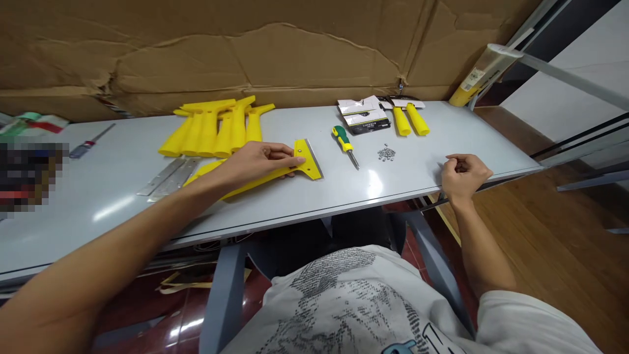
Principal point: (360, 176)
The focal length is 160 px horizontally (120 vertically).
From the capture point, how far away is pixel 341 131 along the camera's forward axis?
362 millimetres

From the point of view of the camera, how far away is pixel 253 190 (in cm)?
29.1

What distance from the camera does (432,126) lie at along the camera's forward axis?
437 mm

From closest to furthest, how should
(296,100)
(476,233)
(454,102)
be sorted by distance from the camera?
(476,233) < (296,100) < (454,102)

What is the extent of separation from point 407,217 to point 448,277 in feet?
0.657

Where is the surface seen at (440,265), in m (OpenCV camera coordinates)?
(0.194, 0.289, 0.383)

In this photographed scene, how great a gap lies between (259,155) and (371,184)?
0.666ft

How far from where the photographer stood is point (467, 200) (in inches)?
12.12

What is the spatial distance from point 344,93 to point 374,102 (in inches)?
3.41

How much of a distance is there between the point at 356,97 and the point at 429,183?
0.371 metres

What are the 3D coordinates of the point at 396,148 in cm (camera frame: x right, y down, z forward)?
(8.6, -8.6, 37.4)

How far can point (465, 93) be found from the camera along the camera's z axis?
1.555ft

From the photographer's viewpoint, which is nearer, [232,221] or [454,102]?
[232,221]

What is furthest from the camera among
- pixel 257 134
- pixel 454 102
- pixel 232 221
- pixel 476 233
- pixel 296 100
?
pixel 454 102

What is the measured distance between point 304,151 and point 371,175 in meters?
0.144

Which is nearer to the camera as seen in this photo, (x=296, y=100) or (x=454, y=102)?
(x=296, y=100)

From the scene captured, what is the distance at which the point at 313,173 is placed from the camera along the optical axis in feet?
0.991

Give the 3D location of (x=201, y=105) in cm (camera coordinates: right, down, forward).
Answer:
(-35.0, -20.5, 34.9)

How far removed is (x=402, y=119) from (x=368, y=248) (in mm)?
465

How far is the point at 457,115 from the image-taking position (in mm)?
480

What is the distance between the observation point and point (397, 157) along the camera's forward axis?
35.7 cm

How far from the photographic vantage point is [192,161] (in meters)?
0.317

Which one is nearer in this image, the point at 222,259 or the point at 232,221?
the point at 232,221
